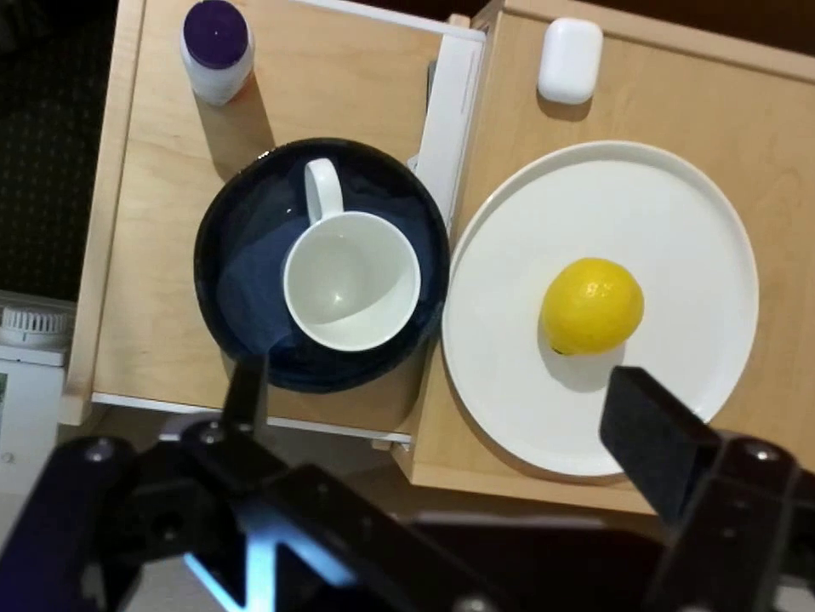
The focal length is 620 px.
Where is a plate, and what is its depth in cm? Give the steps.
Position in the image: (686, 222)
Edge pixels: (455, 388), (741, 221)
Span in pixels = √((741 − 455)² + (388 − 221)²) = 331 px
Physical span ≈ 25.9 cm
Distance from the camera = focal length × physical span ÷ span in pixels = 620 × 25.9 ÷ 331 = 48.5 cm
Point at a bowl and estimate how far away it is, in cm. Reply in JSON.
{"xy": [248, 272], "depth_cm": 49.9}
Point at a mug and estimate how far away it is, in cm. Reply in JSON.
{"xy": [350, 281], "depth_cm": 47.4}
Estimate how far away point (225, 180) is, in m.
0.503
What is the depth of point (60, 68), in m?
1.141
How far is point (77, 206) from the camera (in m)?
1.177
